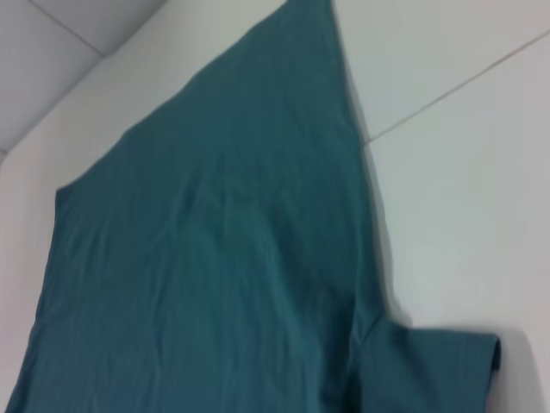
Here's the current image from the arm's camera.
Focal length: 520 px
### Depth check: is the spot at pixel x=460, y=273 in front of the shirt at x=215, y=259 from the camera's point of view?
yes

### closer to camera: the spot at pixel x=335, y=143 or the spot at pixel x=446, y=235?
the spot at pixel x=446, y=235

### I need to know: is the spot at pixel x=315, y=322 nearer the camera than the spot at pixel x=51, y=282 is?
yes

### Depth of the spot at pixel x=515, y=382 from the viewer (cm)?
approximately 27.1 cm

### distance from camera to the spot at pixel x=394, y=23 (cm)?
approximately 47.5 cm

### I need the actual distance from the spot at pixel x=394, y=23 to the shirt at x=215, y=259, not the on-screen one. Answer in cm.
approximately 27.1 cm

